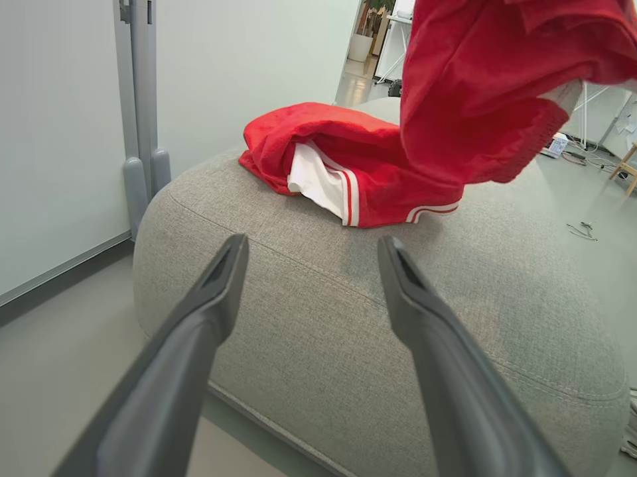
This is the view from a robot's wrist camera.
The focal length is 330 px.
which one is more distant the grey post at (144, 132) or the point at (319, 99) point at (319, 99)
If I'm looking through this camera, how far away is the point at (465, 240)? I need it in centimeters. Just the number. 36
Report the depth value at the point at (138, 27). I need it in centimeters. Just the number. 50
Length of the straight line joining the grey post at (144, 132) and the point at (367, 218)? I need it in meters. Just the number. 0.49
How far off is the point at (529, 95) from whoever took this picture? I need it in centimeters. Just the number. 21
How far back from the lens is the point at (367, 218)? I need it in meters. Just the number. 0.34
